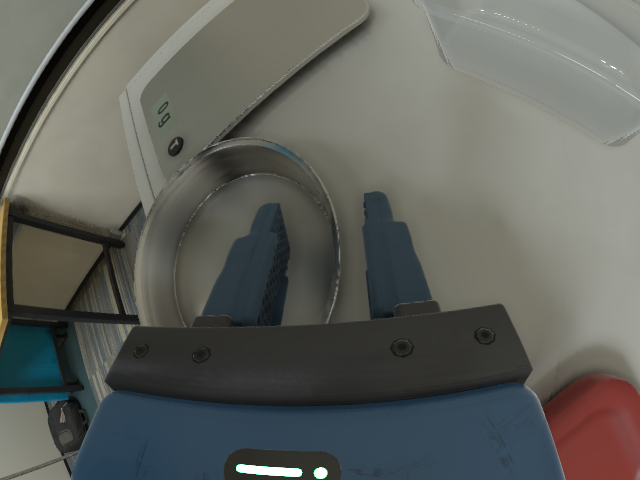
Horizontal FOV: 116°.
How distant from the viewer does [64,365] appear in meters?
1.67

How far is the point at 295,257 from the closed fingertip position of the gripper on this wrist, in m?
0.04

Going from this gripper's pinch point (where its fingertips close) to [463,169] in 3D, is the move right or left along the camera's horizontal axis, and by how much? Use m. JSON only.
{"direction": "right", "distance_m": 0.079}

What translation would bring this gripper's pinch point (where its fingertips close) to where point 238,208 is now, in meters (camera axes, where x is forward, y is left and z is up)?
(0.051, 0.057, 0.012)

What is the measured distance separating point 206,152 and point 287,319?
0.380 ft

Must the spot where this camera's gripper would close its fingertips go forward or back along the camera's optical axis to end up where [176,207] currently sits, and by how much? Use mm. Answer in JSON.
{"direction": "forward", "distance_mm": 56}

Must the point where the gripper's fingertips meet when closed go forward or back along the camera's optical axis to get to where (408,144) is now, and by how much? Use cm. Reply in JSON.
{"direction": "forward", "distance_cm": 2.7}

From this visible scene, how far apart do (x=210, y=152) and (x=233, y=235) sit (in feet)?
0.18

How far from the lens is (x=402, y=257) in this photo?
0.10m

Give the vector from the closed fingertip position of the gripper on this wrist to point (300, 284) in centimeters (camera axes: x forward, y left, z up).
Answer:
(2.3, 1.3, -3.3)

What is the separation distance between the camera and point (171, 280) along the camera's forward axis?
0.701 ft

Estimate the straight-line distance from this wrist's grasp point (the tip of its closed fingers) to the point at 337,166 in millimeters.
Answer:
58

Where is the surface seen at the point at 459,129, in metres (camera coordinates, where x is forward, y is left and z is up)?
(0.170, -0.084, 0.066)

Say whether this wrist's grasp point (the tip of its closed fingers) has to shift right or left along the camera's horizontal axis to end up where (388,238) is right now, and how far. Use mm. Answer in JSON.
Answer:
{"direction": "right", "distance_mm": 21}

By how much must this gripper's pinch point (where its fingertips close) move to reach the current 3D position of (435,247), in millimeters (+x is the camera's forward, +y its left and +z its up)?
(10, -60, -13)

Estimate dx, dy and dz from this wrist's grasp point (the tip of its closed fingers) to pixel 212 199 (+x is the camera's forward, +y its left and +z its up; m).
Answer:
(0.063, 0.079, 0.020)

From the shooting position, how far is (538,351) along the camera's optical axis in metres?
0.13

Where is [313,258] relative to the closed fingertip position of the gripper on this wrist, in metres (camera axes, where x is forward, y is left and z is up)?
(0.023, 0.006, -0.019)

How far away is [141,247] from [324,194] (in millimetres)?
139

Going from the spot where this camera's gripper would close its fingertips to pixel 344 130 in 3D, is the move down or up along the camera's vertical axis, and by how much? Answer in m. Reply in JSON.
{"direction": "up", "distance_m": 0.064}
